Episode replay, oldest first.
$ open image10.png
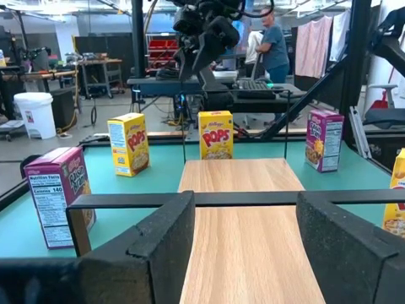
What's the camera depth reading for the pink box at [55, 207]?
360 mm.
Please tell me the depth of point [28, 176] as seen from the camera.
347 mm.
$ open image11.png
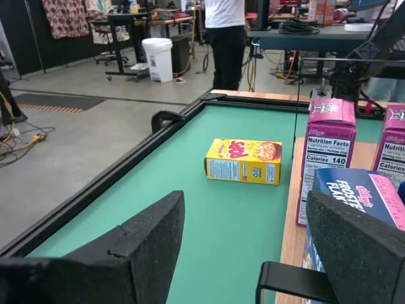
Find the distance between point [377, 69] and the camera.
544 mm.
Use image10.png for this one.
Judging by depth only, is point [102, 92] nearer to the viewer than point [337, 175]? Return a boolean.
False
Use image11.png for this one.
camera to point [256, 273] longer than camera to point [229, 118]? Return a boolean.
False
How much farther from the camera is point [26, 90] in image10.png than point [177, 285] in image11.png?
3668 mm.
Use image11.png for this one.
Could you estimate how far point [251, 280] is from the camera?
292 mm.
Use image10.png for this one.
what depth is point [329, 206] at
86 mm.
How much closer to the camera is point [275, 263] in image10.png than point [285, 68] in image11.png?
3072 mm.
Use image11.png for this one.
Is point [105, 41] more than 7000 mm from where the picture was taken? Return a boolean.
False
